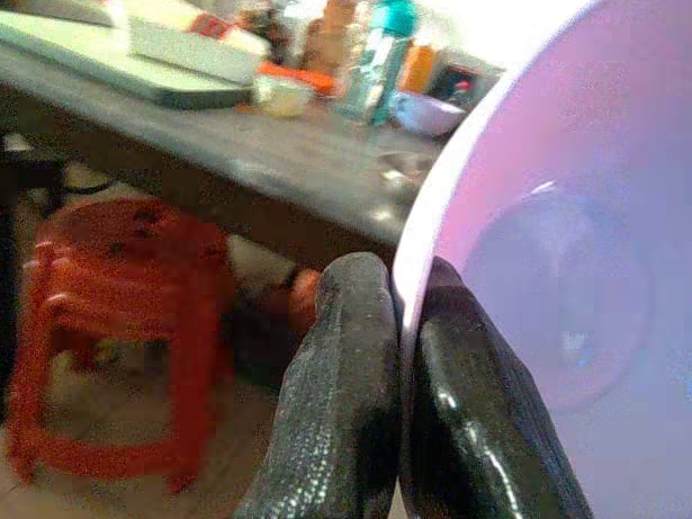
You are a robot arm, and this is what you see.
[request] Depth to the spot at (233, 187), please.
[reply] 44.5cm
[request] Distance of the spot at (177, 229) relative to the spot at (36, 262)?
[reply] 24.0cm
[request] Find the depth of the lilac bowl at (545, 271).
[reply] 13.8cm
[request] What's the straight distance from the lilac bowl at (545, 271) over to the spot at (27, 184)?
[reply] 89.8cm
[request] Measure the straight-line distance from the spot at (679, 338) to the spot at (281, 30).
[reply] 96.2cm
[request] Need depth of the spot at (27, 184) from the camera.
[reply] 77.9cm
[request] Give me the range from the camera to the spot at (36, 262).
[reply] 72.7cm
